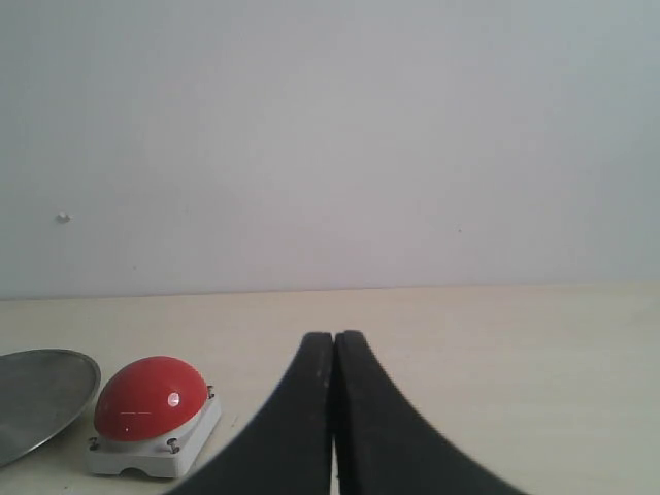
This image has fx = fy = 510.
Point x=489, y=353 is how far from the camera in cm? Format: JSON
Answer:
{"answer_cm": 53.7}
Between the red button seen at x=151, y=407 and the plate seen at x=41, y=397, how far is it in cm? Format: JSON
Answer:
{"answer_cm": 18.8}
If I drew a straight line from point x=427, y=185 to point x=191, y=213, how long would it be in cm? Format: JSON
Answer:
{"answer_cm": 31.7}
Depth-wise, which is further back, the plate seen at x=41, y=397 or the red button seen at x=151, y=407? Format: JSON
Answer:
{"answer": "plate"}
How far are point x=458, y=262 and point x=489, y=353 from each other in cm? Format: JSON
Answer:
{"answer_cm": 17.6}
Compute the depth of point x=158, y=19 in camera coordinates. In cm, please. Format: JSON
Answer:
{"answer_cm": 60.6}
